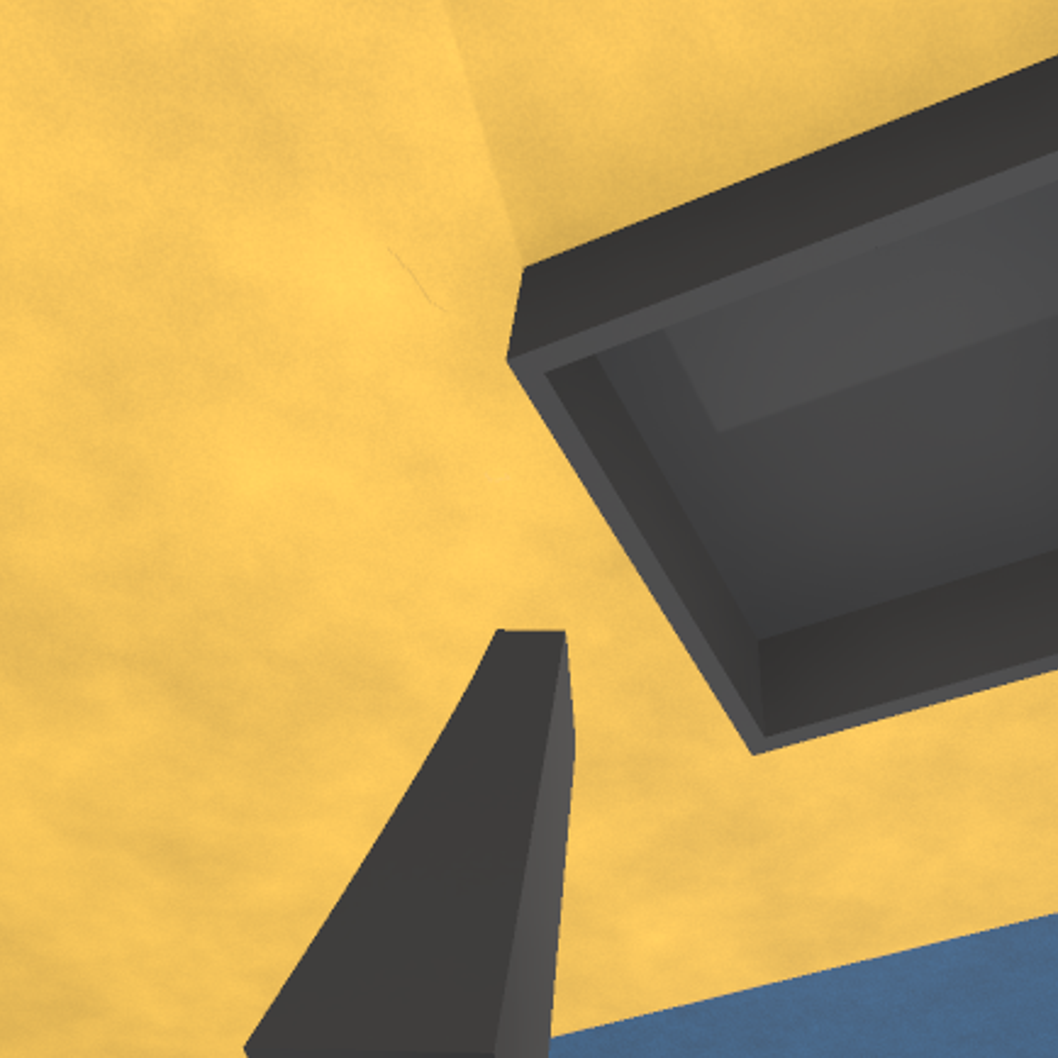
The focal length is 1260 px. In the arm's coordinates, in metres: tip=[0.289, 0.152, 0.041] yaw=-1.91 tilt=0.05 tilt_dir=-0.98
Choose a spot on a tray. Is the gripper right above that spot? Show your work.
Tray: pixel (922, 401)
Where the gripper would land: (832, 127)
Error right in the image ≈ 0.023 m
Error up in the image ≈ -0.059 m
Image right, in the arm's axes = (cos(yaw), sin(yaw)) = (cos(-1.91), sin(-1.91)) = (-0.333, -0.943)
Image up, in the arm's axes = (-sin(yaw), cos(yaw)) = (0.943, -0.333)
Move = error right × image right + error up × image up = 0.023 × (-0.333, -0.943) + (-0.059) × (0.943, -0.333) = (-0.063, -0.002) m
Target = tip + move = (0.289, 0.152) + (-0.063, -0.002) = (0.226, 0.150) m
Length of the move = √((-0.063)² + (-0.002)²) = 0.063 m
Lined up (within 0.02 m)? 0.063 ≥ 0.02, so no
